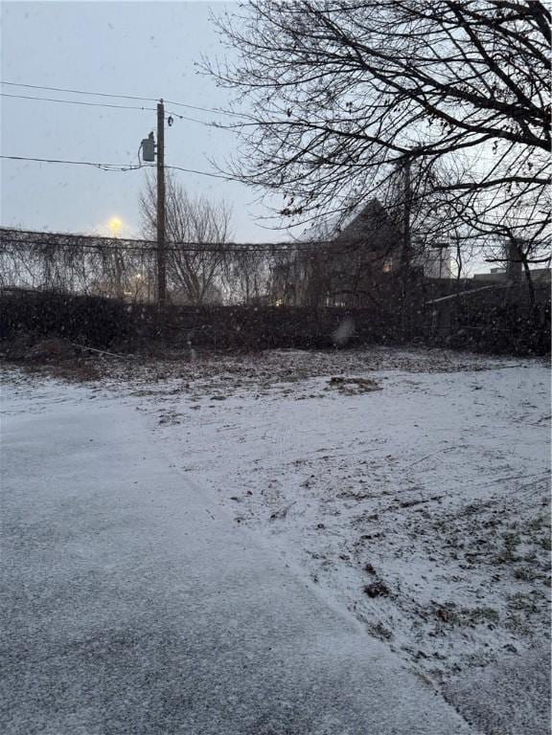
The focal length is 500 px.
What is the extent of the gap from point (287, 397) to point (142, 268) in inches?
349

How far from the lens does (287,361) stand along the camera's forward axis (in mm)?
11547

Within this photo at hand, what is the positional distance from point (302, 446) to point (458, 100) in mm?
3440

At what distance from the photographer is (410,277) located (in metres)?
7.63

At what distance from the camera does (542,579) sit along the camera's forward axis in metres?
2.61

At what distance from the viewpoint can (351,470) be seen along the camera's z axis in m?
4.22

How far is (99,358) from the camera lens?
11.2 metres

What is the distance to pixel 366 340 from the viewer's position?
1508 cm

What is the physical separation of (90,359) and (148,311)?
2.46 meters

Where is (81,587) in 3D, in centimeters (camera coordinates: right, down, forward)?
(-96, 109, 250)

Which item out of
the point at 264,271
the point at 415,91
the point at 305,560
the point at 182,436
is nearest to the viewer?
the point at 305,560

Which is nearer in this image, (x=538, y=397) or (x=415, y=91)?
(x=415, y=91)

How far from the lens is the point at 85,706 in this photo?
1.76 m

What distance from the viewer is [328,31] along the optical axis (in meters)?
4.33

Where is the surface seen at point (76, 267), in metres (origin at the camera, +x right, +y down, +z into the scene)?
(-5.35, -2.68, 13.48)

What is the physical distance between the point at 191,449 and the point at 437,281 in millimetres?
12668

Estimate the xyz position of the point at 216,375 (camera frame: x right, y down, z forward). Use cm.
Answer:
(-109, 15, 914)

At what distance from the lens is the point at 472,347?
14.0 metres

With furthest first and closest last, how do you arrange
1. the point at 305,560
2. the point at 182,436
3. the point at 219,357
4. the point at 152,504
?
1. the point at 219,357
2. the point at 182,436
3. the point at 152,504
4. the point at 305,560

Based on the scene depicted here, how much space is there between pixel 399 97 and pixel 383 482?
3.39 m

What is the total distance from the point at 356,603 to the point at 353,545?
57 centimetres

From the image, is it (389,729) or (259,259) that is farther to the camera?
(259,259)
